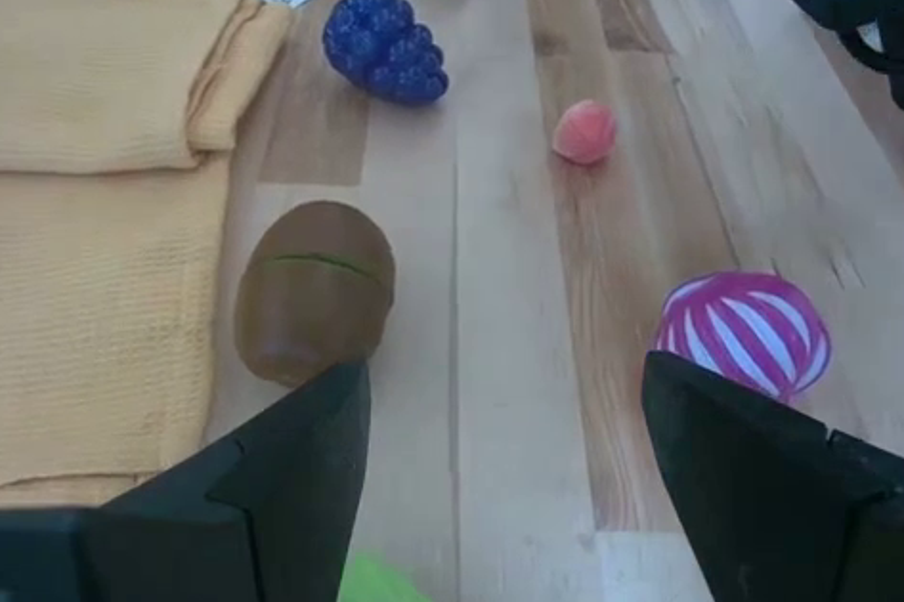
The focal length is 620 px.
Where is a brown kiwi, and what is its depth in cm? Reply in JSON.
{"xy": [314, 304], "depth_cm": 19.3}
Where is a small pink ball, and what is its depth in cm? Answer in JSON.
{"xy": [585, 134], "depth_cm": 28.2}
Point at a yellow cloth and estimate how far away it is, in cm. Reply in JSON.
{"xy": [23, 278], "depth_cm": 23.0}
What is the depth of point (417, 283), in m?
0.251
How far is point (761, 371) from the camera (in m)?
0.192
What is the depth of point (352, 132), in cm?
30.1
